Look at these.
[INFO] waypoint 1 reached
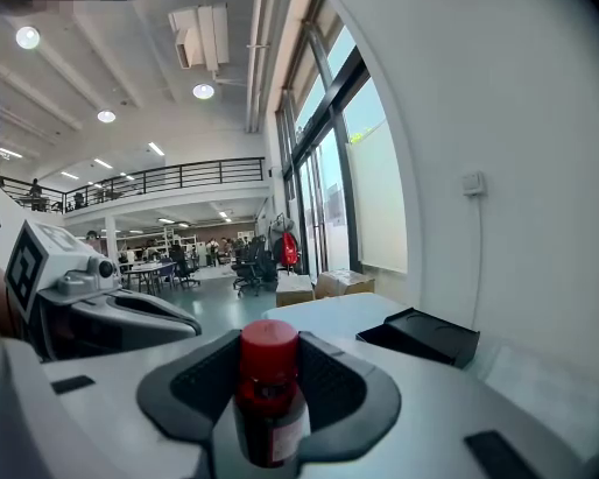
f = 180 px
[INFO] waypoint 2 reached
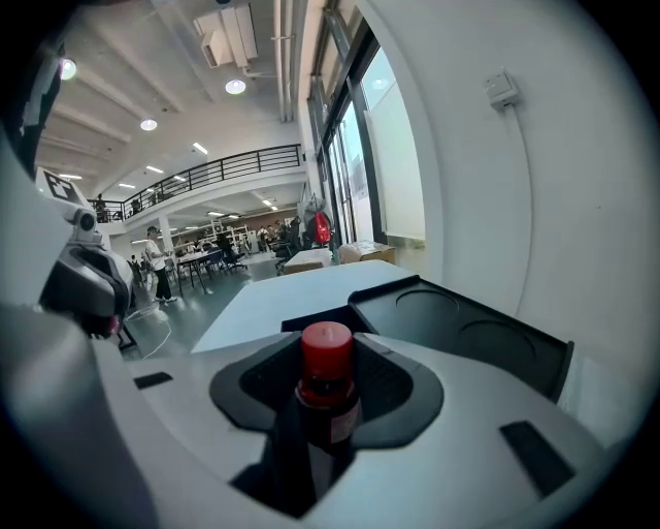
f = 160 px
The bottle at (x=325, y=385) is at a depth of 0.08 metres.
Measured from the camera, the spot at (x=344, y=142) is 1.96 metres away.
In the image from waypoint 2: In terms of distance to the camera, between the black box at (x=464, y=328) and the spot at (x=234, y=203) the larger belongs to the spot at (x=234, y=203).
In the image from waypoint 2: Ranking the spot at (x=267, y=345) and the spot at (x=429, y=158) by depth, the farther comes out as the spot at (x=429, y=158).
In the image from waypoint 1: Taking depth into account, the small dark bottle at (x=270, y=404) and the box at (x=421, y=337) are 0.49 metres apart.
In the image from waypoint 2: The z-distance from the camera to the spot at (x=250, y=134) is 3.80 metres.
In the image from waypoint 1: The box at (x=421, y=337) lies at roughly 0.39 metres from the camera.
